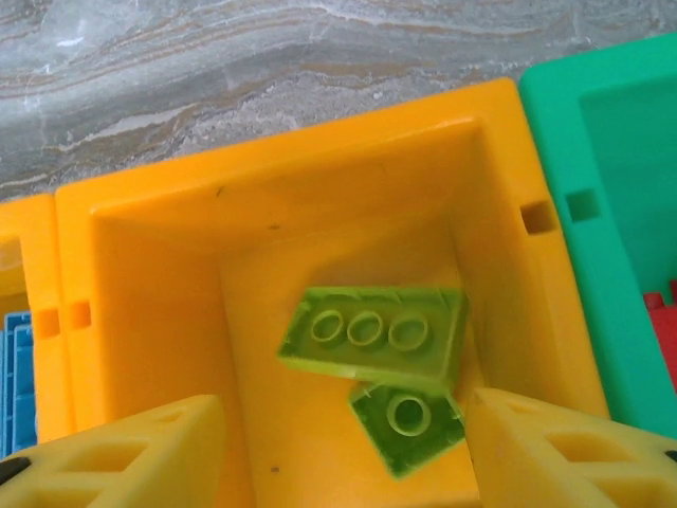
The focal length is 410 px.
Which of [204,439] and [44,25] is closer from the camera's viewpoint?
[204,439]

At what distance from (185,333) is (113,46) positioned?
157 millimetres

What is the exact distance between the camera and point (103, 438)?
0.071 m

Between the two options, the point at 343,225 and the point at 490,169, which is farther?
the point at 343,225

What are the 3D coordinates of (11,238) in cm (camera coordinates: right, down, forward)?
(-8.7, -0.4, 10.8)

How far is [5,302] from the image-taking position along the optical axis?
17.9cm

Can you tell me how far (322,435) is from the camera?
0.537 feet

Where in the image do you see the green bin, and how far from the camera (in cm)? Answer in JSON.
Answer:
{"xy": [592, 159], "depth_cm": 9.1}

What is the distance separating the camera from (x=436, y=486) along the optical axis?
0.513ft

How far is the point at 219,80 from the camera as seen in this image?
0.632ft

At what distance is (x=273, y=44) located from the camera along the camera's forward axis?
0.628 feet

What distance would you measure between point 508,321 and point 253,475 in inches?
4.65

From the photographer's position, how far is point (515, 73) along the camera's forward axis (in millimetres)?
176

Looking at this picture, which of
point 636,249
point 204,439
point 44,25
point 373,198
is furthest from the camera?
point 44,25

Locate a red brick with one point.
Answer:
(661, 319)

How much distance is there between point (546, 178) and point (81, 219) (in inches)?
4.49

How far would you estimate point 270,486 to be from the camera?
163 mm

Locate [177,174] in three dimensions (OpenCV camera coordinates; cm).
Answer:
(-4.1, -2.0, 10.4)

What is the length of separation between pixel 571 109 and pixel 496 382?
91 mm
